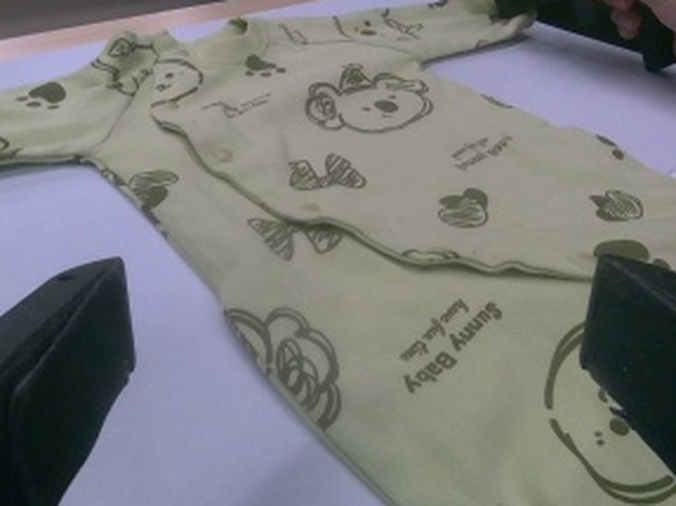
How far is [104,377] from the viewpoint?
83 mm

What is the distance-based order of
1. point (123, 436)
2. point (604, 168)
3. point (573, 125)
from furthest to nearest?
point (573, 125) > point (604, 168) > point (123, 436)

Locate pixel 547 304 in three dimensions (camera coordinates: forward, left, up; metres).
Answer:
(0.202, -0.080, -0.020)

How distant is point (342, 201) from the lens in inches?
9.58

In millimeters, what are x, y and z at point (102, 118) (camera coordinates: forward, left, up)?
(277, 132, 75)

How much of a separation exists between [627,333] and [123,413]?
13.9cm

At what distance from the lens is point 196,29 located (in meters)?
0.410

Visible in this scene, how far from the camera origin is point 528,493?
0.149m

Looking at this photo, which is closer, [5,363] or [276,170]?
[5,363]

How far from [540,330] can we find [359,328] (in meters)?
0.068

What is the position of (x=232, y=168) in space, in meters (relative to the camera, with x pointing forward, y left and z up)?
(0.249, 0.053, 0.042)

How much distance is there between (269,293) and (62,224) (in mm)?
104

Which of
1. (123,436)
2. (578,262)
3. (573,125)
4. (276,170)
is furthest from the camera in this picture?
(573,125)

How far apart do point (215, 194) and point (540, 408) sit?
157mm

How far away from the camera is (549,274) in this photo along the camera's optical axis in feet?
0.692

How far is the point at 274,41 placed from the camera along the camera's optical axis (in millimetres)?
386

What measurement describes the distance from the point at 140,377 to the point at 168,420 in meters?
0.020

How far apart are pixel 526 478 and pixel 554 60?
0.377 m

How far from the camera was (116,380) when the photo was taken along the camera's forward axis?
0.290 ft

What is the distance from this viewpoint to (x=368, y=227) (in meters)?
0.228

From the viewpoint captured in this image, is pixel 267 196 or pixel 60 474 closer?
pixel 60 474

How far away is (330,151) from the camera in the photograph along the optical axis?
0.279m

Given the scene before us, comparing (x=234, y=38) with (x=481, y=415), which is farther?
(x=234, y=38)
